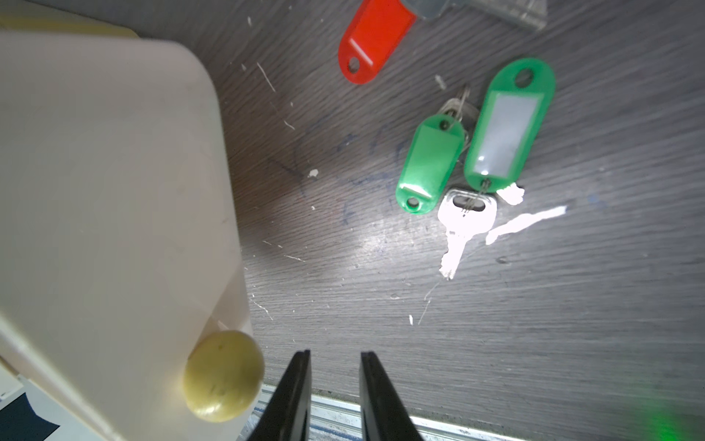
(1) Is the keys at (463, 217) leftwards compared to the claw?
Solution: no
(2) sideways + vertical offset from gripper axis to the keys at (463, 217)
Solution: 6.2 centimetres right, 3.3 centimetres up.
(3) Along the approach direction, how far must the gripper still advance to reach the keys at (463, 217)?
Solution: About 5.2 centimetres.
